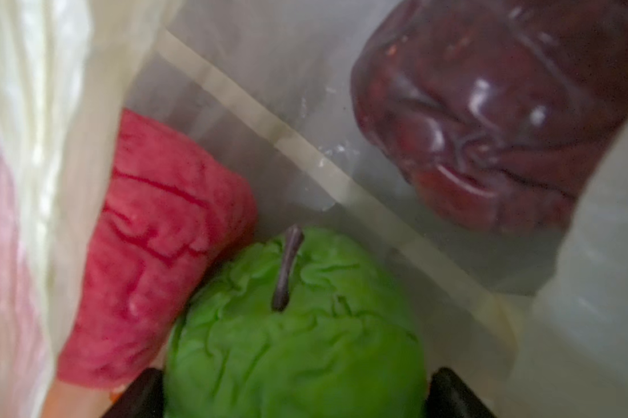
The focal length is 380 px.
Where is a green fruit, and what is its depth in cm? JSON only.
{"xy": [295, 390], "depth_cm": 7.6}
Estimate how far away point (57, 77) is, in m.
0.057
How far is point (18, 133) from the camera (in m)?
0.060
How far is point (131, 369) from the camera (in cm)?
8.8
